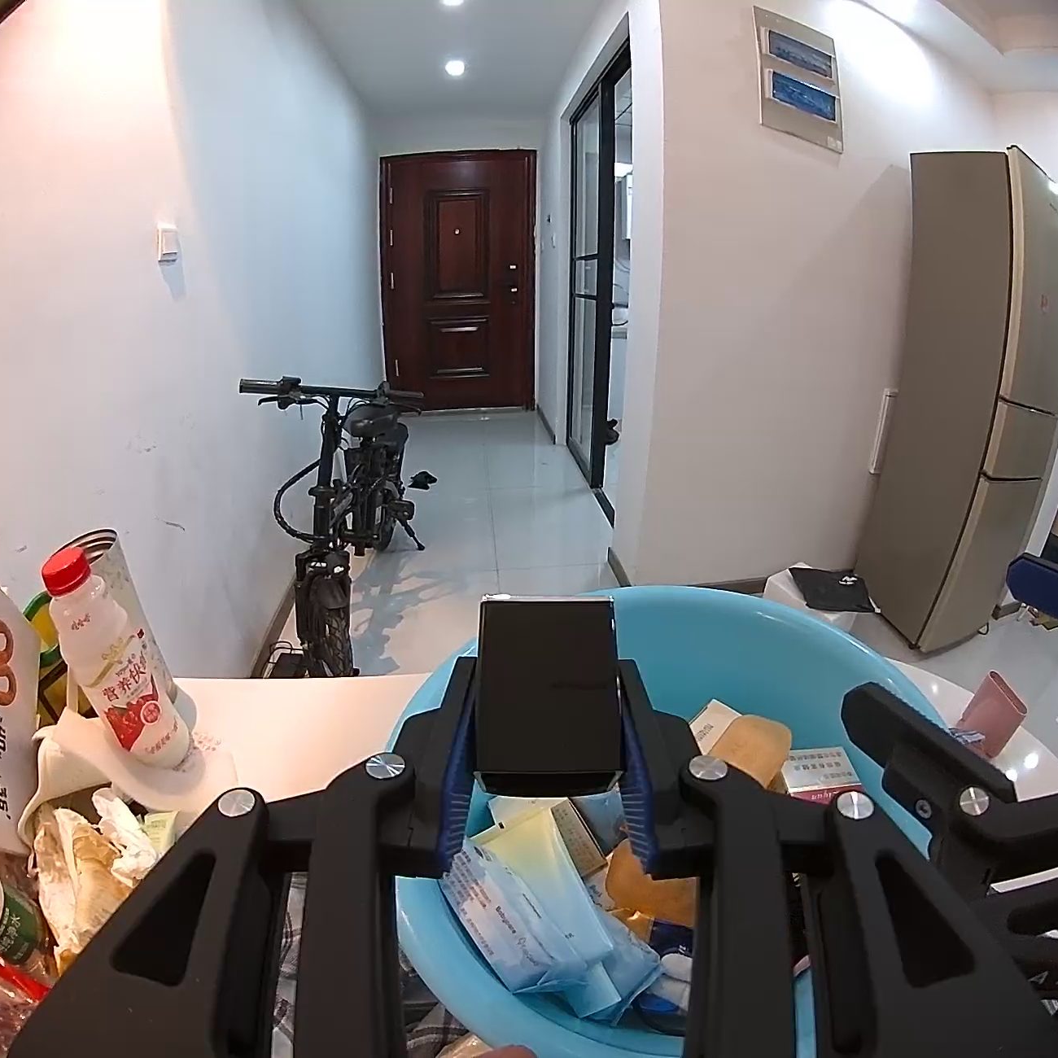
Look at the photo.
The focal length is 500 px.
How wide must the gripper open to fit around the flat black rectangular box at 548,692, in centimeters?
3.0 centimeters.
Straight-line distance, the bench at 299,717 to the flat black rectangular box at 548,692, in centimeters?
36.1 centimeters.
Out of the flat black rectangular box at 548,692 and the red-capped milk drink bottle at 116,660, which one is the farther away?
The red-capped milk drink bottle.
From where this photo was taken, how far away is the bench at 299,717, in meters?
0.371 meters.
